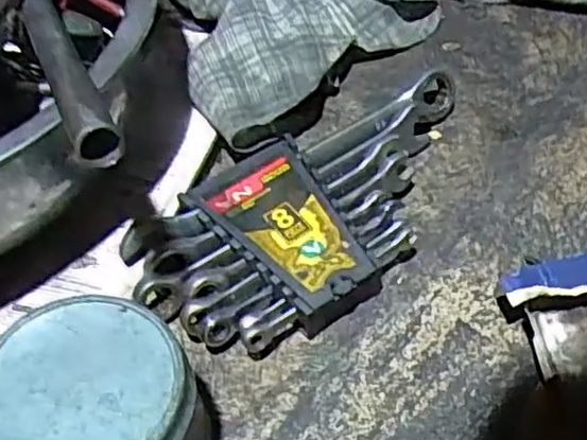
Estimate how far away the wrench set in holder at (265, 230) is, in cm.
49.7
